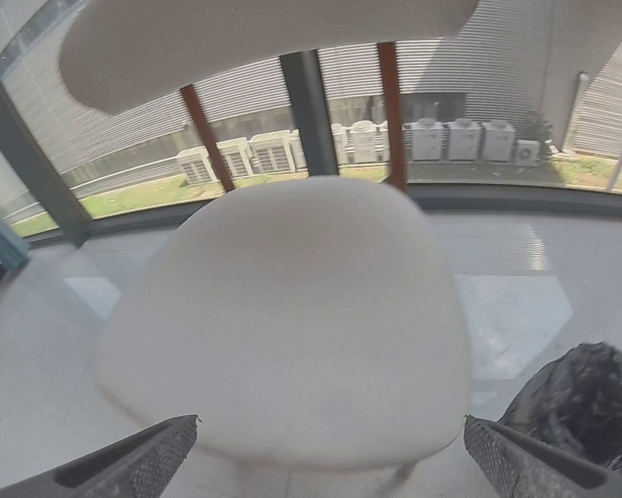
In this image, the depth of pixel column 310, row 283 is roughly 277 mm.
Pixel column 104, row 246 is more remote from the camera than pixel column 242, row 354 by 1082 mm.
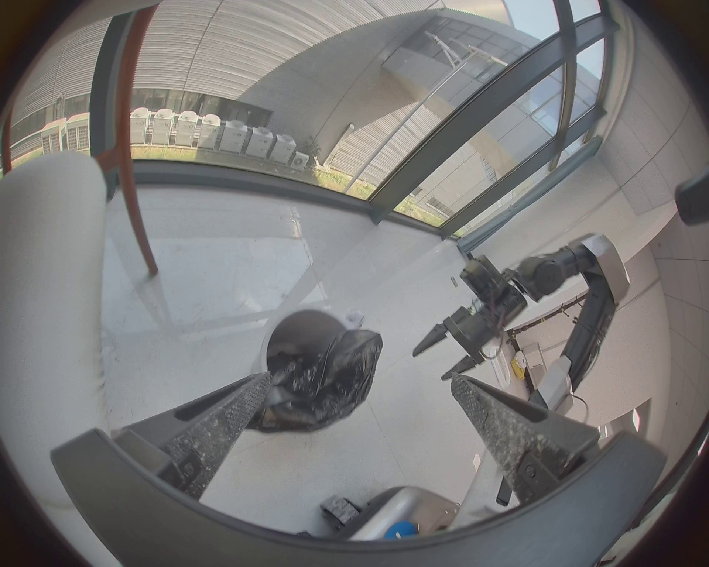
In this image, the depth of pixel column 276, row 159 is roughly 762 mm.
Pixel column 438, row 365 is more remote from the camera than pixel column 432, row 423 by 262 mm.
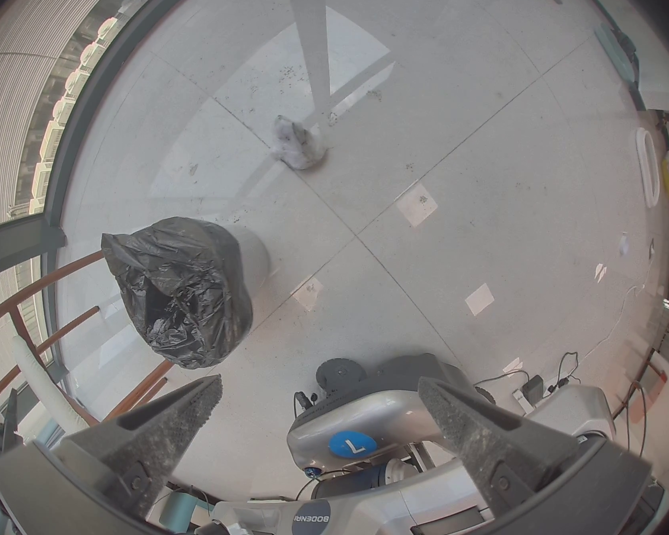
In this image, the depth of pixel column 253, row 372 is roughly 593 mm.
